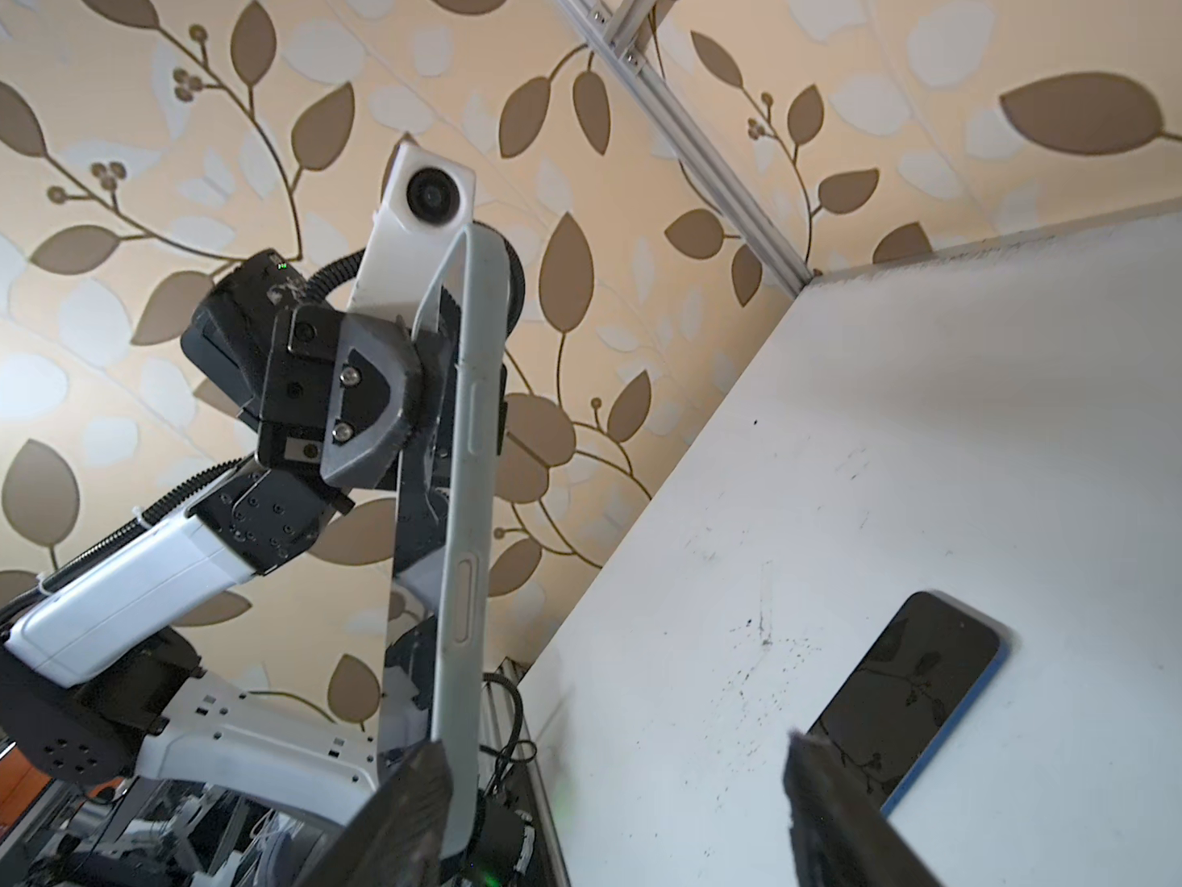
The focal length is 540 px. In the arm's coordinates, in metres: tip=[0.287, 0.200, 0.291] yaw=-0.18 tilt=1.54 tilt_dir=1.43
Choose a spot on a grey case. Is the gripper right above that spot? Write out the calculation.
Grey case: at (465, 511)
Going straight down, the gripper lands: below the picture
Gap right in the picture: about -0.011 m
Gap up in the picture: about 0.048 m
Picture right, in the arm's axes = (cos(yaw), sin(yaw)) = (cos(-0.18), sin(-0.18)) = (0.984, -0.179)
Picture up, in the arm's axes = (-sin(yaw), cos(yaw)) = (0.179, 0.984)
Move = gap right * picture right + gap up * picture up = -0.011 * (0.984, -0.179) + 0.048 * (0.179, 0.984) = (-0.002, 0.049) m
Target = tip + move = (0.287, 0.200) + (-0.002, 0.049) = (0.285, 0.249) m
Length of the move = sqrt((-0.002)^2 + 0.049^2) = 0.049 m
Lined up (within 0.02 m)? 0.049 >= 0.02, so no
